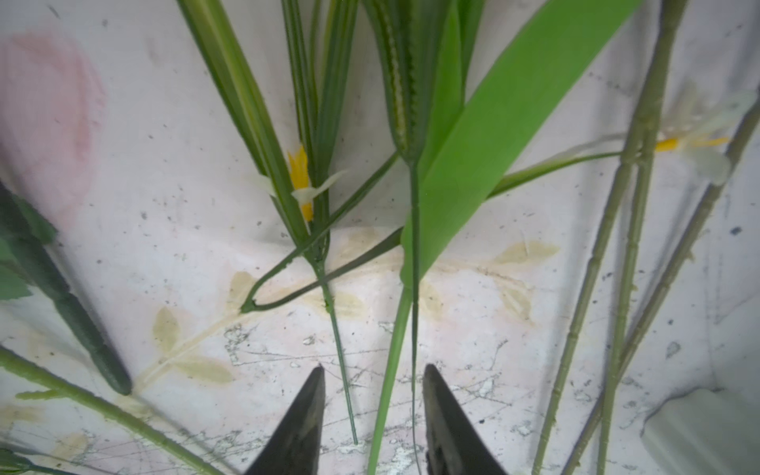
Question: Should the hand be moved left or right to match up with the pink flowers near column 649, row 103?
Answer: Right

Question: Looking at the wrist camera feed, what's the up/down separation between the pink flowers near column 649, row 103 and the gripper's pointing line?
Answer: Up by 8.3 cm

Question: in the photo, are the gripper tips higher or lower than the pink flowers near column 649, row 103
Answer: Lower

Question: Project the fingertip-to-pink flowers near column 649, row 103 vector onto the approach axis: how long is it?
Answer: 4.1 cm

